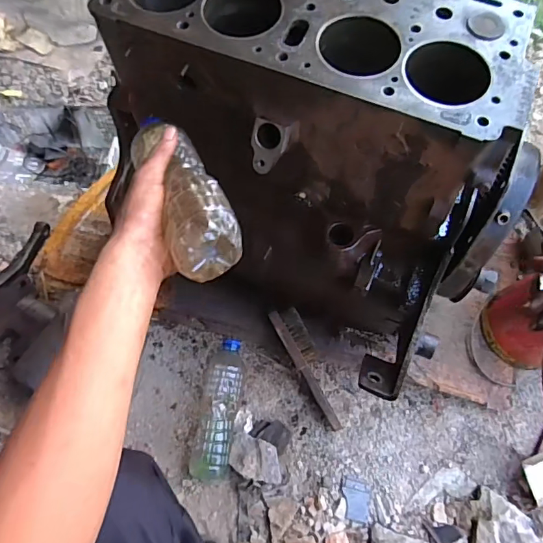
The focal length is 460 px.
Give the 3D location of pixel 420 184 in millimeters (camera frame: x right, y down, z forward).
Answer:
(157, -92, 488)

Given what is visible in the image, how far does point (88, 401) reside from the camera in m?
0.330

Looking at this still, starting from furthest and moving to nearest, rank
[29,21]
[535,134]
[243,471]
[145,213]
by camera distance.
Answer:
[29,21] → [535,134] → [243,471] → [145,213]

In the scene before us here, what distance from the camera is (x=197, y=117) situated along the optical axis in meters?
0.538

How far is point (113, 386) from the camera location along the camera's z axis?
1.138 feet

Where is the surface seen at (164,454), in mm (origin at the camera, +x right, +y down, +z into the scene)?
(-175, 301, 761)

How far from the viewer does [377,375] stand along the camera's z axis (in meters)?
0.586

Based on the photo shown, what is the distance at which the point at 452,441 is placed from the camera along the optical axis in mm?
787

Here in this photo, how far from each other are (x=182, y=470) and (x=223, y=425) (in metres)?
0.106

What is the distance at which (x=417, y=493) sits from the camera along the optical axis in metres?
0.766

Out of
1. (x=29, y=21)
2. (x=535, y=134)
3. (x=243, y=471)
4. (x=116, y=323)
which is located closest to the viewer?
(x=116, y=323)

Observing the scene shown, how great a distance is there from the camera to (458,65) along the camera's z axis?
433mm

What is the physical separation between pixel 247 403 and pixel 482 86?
596 millimetres

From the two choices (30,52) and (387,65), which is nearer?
(387,65)

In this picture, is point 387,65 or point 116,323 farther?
point 387,65

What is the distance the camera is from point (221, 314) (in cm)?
82.9

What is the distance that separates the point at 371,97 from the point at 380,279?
0.933 feet

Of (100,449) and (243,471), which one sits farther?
(243,471)

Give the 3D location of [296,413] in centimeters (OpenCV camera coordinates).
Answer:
(4.3, 24.5, 80.1)

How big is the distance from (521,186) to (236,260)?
15.43 inches

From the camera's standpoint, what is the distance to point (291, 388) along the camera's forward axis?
2.657 feet

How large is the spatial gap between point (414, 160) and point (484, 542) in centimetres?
60.9

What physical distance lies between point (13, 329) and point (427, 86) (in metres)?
0.712
